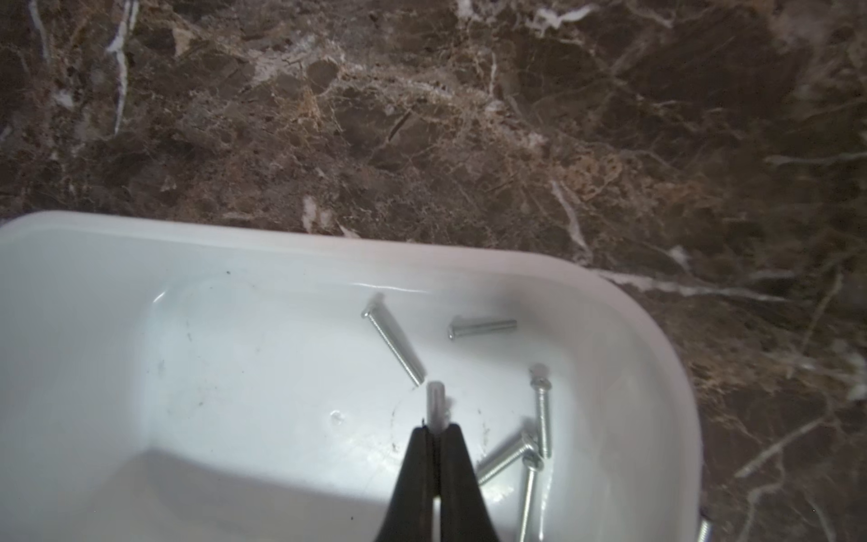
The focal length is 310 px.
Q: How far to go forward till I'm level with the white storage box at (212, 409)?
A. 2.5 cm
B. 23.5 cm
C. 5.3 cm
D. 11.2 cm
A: C
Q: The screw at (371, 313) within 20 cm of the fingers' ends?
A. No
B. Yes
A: B
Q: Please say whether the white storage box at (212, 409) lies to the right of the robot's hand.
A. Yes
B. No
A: B
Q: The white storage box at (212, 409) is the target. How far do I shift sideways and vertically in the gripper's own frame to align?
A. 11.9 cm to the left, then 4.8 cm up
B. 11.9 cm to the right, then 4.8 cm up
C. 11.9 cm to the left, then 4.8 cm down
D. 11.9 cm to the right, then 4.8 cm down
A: C
